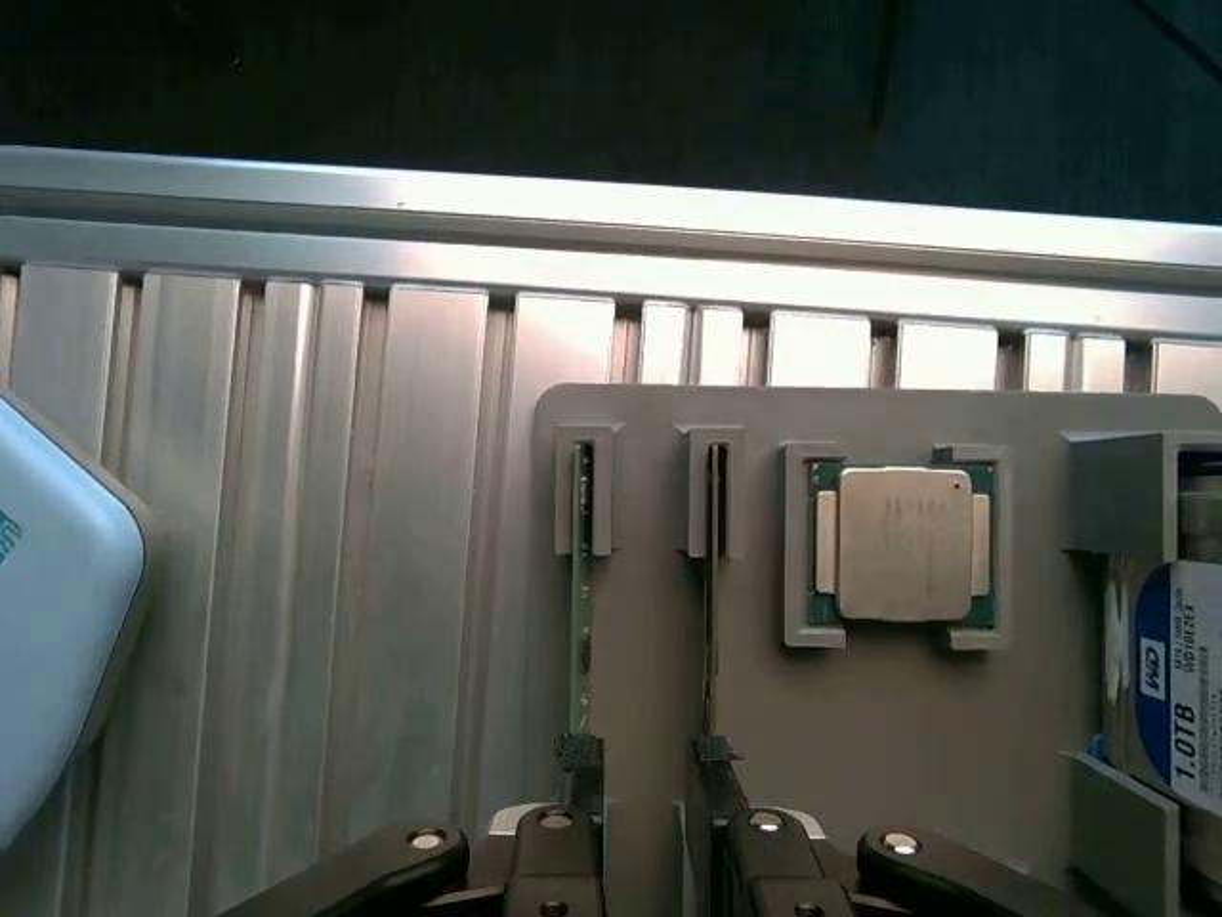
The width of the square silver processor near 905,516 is 3.7 cm.
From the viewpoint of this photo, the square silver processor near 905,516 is 21.0 cm away.
